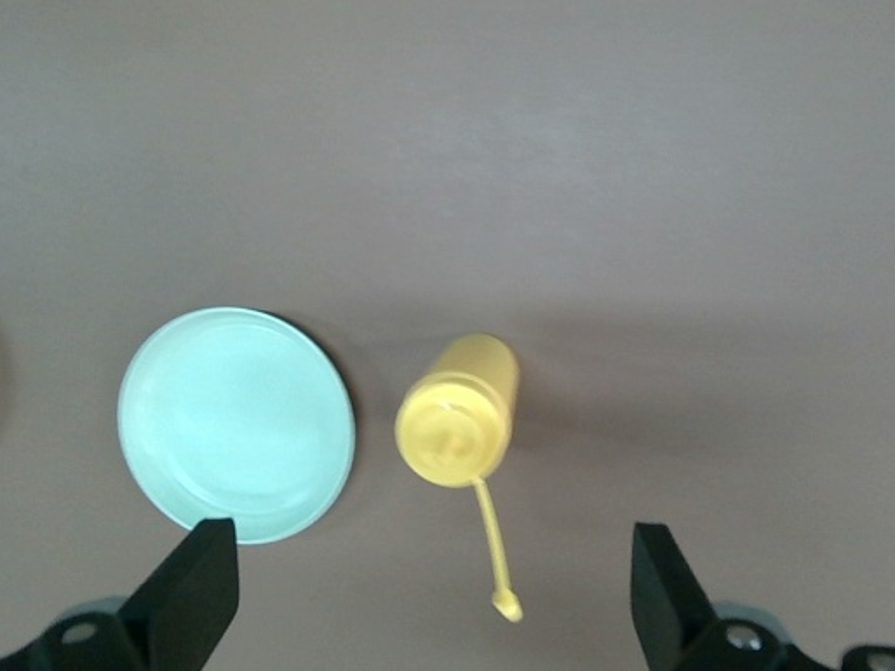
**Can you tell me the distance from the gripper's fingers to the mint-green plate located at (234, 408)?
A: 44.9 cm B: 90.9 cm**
A

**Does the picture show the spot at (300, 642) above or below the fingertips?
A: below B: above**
A

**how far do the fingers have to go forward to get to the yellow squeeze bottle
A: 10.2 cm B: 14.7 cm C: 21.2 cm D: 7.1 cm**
C

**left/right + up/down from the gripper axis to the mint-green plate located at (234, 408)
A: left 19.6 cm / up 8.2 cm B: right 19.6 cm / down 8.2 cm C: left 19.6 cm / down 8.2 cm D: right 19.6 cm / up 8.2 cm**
C

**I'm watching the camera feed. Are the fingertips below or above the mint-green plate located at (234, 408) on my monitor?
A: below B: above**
A

